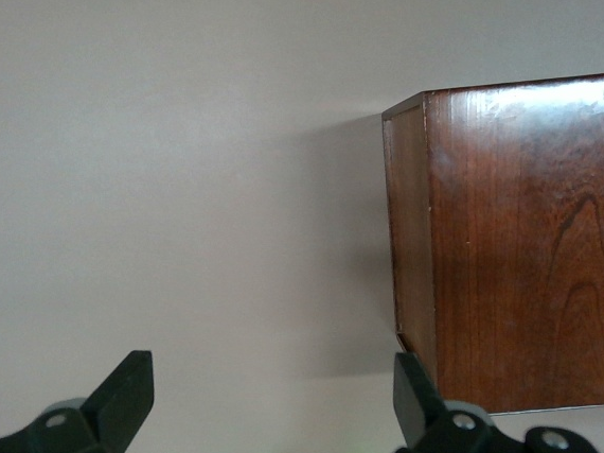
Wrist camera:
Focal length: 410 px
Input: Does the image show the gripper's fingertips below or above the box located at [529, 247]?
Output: Below
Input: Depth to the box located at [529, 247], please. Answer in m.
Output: Around 0.408m
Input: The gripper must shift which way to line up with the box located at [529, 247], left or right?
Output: Right
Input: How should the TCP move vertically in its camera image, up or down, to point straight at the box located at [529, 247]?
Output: Up
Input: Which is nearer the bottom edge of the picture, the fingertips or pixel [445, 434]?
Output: Pixel [445, 434]
